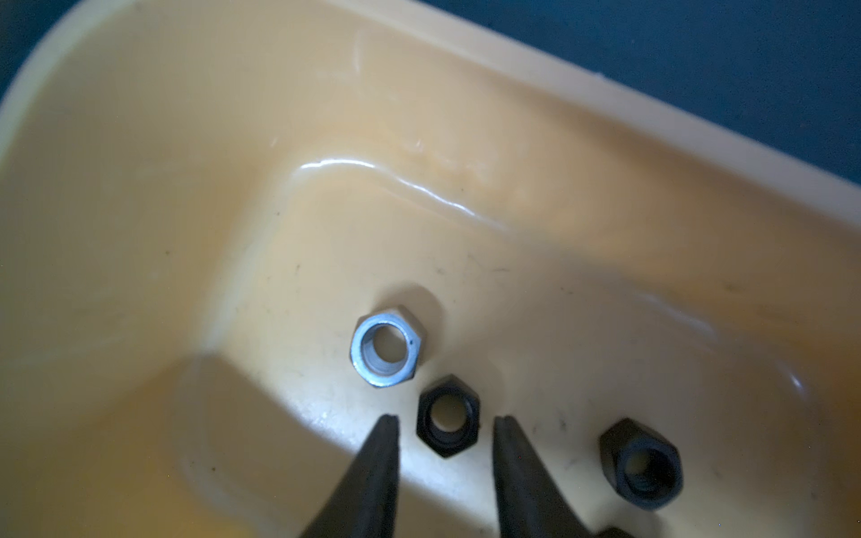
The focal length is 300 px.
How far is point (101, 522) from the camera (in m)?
0.08
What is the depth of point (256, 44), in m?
0.07
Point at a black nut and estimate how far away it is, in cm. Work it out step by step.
Location: (641, 462)
Opposite edges: (615, 489), (665, 438)
Span in pixels = √((665 - 615)² + (489 - 438)²) = 71 px
Physical span ≈ 2.2 cm
Depth = focal length × physical span / span in pixels = 300 × 2.2 / 71 = 9.3 cm
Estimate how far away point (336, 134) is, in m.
0.10
